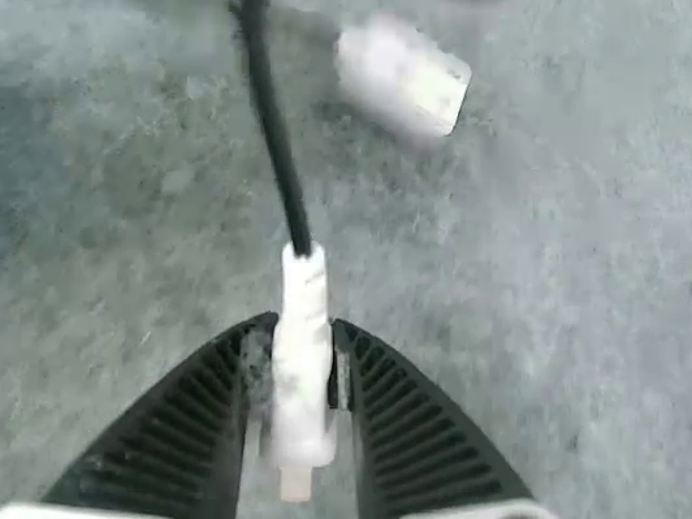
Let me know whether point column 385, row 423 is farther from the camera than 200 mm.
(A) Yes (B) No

(B) No

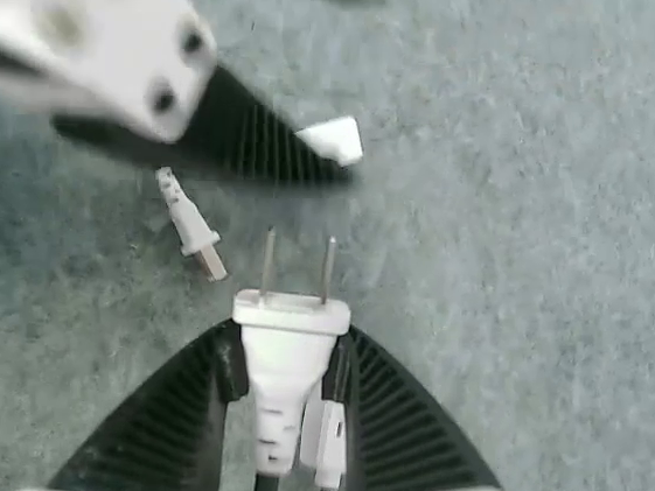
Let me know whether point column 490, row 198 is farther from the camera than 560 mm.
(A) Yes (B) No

(B) No

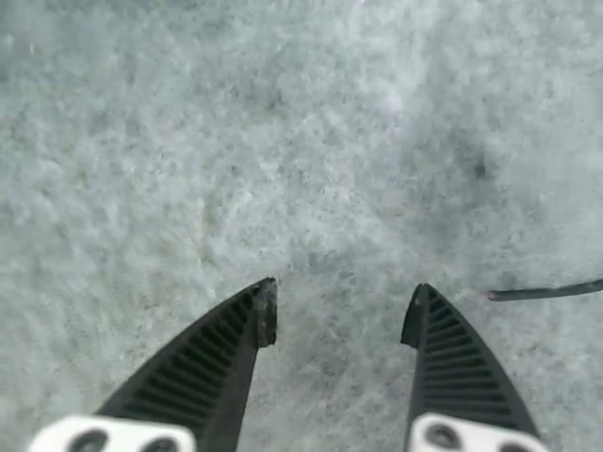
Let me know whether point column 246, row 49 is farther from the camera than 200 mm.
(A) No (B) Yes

(A) No

